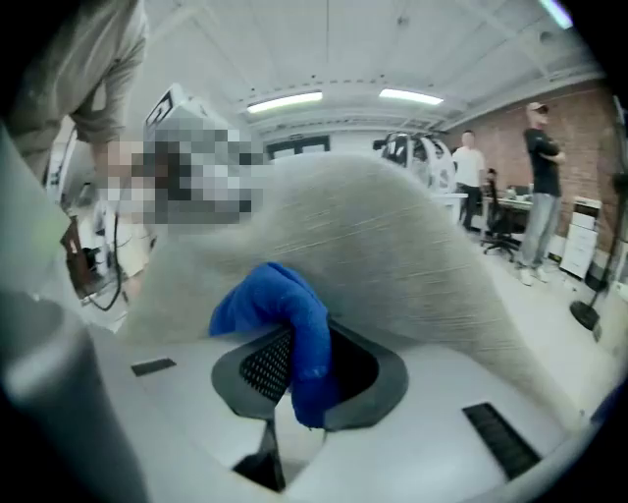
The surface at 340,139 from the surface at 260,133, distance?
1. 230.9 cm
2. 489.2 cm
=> 1
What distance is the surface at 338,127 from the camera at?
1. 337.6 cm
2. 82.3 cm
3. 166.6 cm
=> 1
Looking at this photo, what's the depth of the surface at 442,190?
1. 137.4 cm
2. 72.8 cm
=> 2
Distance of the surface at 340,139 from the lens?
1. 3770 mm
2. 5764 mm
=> 1
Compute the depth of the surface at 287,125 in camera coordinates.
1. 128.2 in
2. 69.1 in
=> 1
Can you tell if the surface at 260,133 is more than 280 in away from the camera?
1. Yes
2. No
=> 2
